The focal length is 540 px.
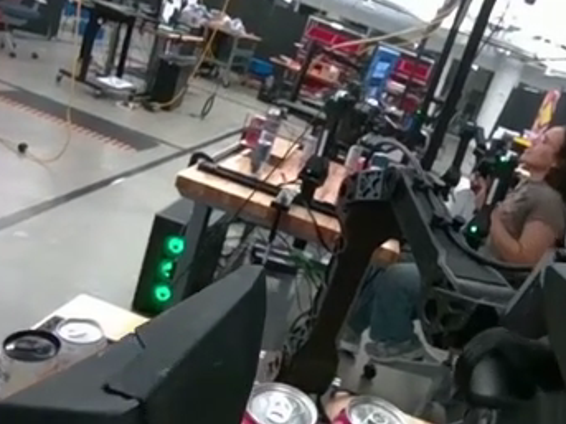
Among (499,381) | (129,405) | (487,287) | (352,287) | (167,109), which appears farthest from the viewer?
(167,109)

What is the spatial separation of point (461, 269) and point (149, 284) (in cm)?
213.3

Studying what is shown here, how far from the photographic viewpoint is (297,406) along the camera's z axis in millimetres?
408

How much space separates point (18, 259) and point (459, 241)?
8.595ft

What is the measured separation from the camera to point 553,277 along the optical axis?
0.096 meters

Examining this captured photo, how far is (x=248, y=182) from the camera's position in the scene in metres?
1.916

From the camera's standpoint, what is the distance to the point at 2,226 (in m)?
2.920

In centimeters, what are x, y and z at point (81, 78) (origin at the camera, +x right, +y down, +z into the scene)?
(-198.2, -134.3, 564.5)

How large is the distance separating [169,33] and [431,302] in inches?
227.50

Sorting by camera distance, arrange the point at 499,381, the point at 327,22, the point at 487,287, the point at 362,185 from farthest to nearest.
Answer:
the point at 327,22, the point at 362,185, the point at 487,287, the point at 499,381

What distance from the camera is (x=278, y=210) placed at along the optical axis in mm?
1775

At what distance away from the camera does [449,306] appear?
1.261 ft

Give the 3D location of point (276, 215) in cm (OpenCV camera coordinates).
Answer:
(-1.5, 1.0, 177.5)

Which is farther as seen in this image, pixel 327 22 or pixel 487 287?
pixel 327 22

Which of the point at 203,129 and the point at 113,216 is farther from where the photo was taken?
the point at 203,129

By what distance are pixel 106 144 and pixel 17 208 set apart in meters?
1.417

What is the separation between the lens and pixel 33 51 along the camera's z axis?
241.98 inches

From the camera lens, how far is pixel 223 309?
0.085 metres

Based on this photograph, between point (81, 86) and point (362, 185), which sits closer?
point (362, 185)

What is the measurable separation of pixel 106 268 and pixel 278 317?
907 mm

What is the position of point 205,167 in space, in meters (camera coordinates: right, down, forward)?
(-0.263, -0.158, 1.934)

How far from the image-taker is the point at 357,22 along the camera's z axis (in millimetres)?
5282
